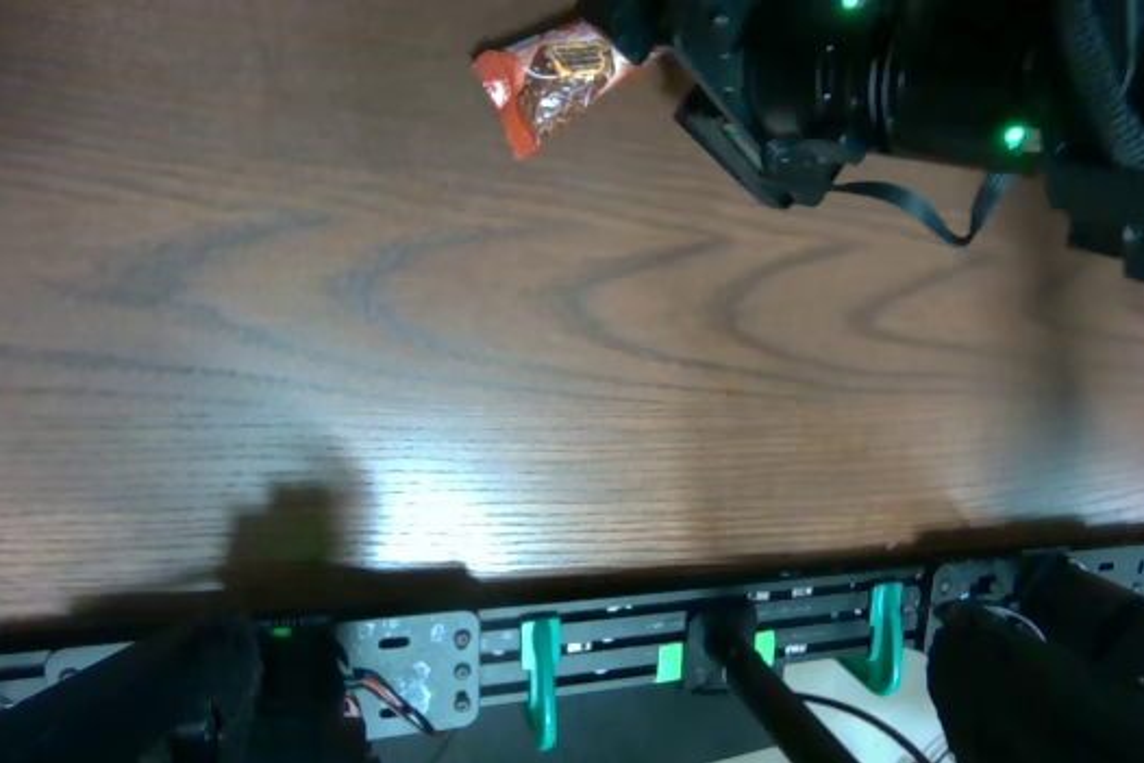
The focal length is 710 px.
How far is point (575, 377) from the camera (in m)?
0.40
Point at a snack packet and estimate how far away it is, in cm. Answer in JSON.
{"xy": [555, 72], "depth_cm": 34.8}
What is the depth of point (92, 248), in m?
0.32
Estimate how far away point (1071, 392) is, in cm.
50.5
